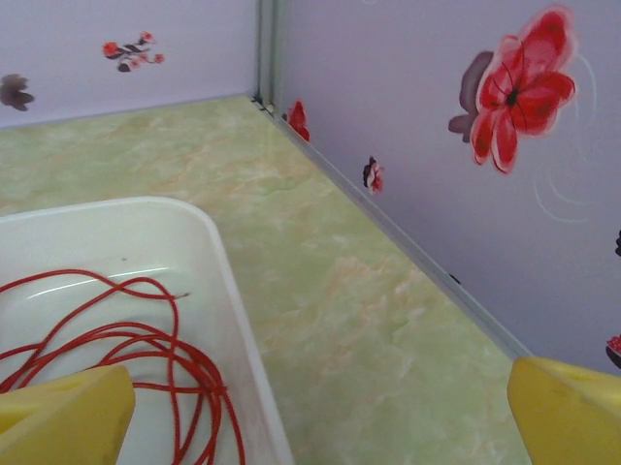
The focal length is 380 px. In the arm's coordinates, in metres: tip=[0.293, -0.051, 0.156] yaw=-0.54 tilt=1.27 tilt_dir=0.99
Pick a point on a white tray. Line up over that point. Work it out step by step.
White tray: pixel (162, 239)
Where the gripper would land: below the image
Error right in the image ~ -0.097 m
Error up in the image ~ 0.148 m
Image right, in the arm's axes = (cos(yaw), sin(yaw)) = (cos(-0.54), sin(-0.54)) = (0.858, -0.514)
Image up, in the arm's axes = (-sin(yaw), cos(yaw)) = (0.514, 0.858)
Move = error right * image right + error up * image up = -0.097 * (0.858, -0.514) + 0.148 * (0.514, 0.858) = (-0.007, 0.177) m
New position = tip + move = (0.293, -0.051) + (-0.007, 0.177) = (0.286, 0.126) m
Length of the move = sqrt((-0.007)**2 + 0.177**2) = 0.177 m
Lined up to begin with (within 0.02 m)? 0.177 >= 0.02, so no
